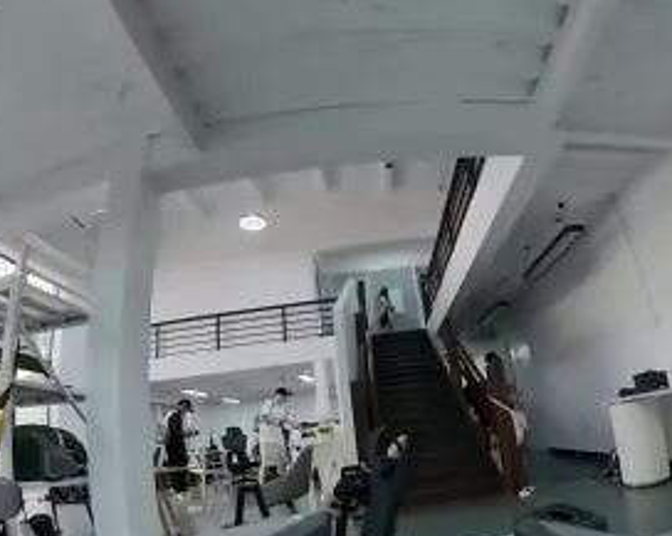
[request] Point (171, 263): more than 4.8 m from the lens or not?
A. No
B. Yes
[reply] B
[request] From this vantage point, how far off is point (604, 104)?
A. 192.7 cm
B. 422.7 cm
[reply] A
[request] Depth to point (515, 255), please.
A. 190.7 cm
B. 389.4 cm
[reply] B
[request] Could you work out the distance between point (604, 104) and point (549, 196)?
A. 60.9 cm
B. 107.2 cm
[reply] B
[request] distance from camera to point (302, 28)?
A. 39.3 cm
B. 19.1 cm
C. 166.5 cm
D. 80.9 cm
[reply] C
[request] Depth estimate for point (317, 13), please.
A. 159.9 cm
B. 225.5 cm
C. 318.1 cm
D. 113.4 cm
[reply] A
